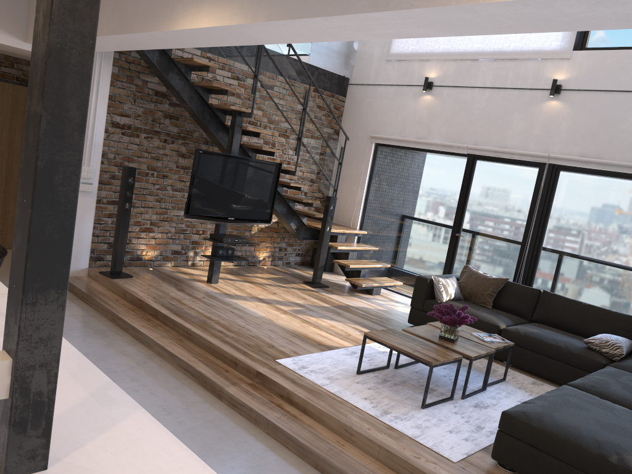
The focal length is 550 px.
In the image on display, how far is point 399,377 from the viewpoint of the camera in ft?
14.5

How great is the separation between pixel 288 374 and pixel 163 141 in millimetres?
3581

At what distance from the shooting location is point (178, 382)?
4090 mm

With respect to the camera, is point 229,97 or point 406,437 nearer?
point 406,437

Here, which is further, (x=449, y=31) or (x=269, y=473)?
(x=269, y=473)

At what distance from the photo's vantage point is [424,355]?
156 inches

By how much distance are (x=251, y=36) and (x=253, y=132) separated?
3266 millimetres

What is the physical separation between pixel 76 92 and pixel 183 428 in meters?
2.71

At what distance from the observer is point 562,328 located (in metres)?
5.56

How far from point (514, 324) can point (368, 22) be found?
4037mm

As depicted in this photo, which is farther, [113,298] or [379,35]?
[113,298]

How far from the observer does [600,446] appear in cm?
292

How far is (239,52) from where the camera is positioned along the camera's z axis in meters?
5.74

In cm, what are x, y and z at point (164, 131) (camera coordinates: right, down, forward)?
(-178, -134, 642)

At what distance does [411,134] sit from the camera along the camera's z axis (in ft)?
24.8

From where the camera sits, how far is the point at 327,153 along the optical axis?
703cm

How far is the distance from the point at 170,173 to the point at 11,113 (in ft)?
7.19

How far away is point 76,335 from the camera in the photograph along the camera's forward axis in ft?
15.3

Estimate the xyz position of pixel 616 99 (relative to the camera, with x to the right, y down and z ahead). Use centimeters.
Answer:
(316, -153, 576)

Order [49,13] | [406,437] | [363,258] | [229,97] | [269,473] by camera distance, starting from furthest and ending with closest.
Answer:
1. [363,258]
2. [229,97]
3. [406,437]
4. [269,473]
5. [49,13]

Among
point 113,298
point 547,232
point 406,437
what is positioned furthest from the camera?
point 547,232

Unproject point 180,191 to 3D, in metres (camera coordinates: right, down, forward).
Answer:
(-1.67, -0.67, 6.75)

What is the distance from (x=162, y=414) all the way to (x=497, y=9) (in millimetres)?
3025
